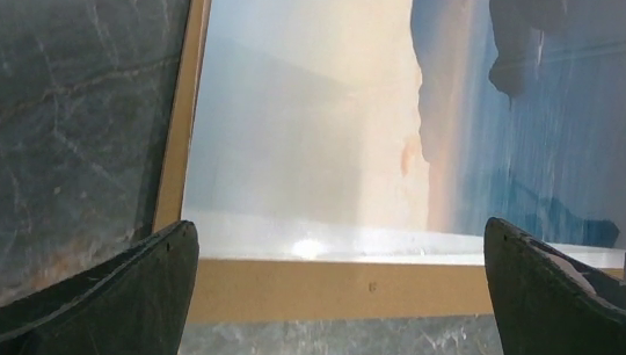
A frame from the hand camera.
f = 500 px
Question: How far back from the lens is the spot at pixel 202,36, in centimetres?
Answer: 18.7 centimetres or so.

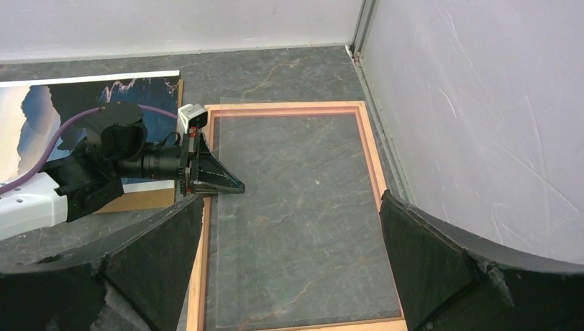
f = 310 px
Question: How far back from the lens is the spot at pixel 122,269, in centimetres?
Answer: 7.9 centimetres or so.

